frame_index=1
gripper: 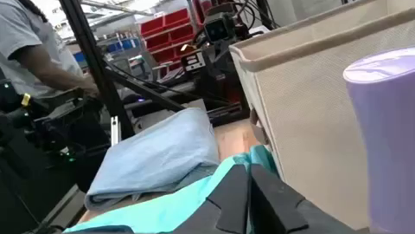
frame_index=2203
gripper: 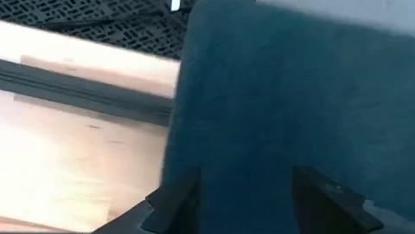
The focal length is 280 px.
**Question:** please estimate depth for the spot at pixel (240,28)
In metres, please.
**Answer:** 0.152m

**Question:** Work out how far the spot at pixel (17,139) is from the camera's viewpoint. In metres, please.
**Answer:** 0.213m

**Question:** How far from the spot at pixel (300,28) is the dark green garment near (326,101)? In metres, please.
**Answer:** 0.041m

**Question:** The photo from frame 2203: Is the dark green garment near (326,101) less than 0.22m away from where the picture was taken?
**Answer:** yes

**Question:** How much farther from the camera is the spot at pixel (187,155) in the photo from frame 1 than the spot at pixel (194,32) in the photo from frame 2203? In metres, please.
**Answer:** 0.385m

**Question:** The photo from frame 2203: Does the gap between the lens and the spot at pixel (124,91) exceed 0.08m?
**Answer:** yes

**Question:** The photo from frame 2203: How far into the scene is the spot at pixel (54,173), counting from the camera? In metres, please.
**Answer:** 0.213m

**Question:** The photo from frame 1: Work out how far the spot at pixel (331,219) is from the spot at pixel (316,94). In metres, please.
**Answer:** 0.186m

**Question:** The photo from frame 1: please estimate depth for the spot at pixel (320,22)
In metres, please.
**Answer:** 0.443m

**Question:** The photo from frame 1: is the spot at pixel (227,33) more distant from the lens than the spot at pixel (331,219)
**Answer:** yes

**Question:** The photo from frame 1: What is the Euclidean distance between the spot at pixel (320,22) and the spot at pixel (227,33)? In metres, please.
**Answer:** 0.195m

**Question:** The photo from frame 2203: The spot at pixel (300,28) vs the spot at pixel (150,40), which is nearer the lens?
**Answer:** the spot at pixel (300,28)

